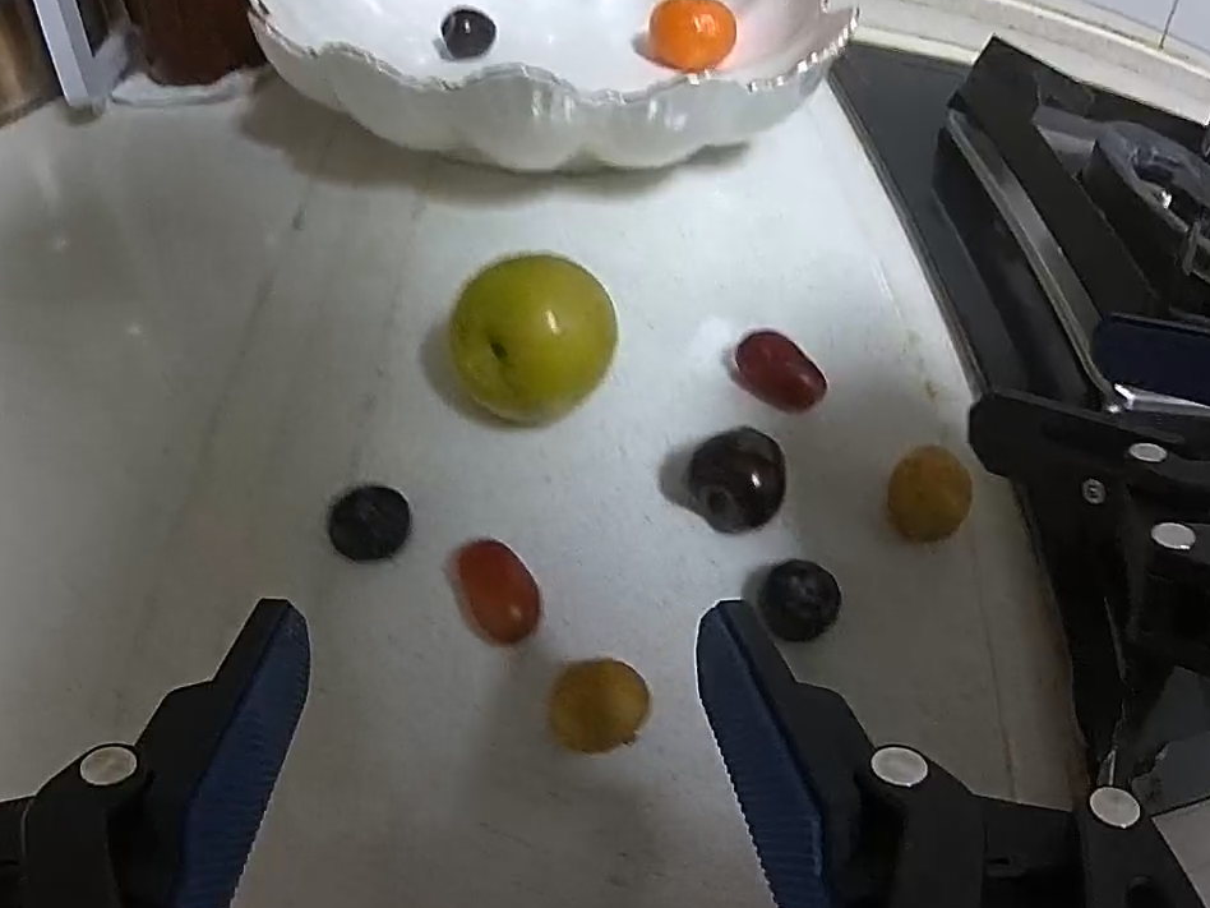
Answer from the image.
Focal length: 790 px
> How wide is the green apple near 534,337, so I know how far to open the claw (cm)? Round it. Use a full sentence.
A gripper closing on the green apple near 534,337 needs an opening of about 5 cm.
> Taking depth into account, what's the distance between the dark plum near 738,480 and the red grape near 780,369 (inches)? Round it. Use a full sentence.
The red grape near 780,369 lies at a distance from the dark plum near 738,480 of about 2 in.
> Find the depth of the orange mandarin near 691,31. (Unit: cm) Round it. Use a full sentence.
From where the picture was taken, the orange mandarin near 691,31 is about 35 cm away.
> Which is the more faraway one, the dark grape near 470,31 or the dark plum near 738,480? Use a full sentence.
Comparing the dark grape near 470,31 with the dark plum near 738,480, the object at greater depth is the dark grape.
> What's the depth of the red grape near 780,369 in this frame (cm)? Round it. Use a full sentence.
The red grape near 780,369 lies at roughly 23 cm from the camera.
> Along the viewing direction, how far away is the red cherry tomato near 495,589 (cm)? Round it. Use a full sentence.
The z-distance from the camera to the red cherry tomato near 495,589 is 19 cm.
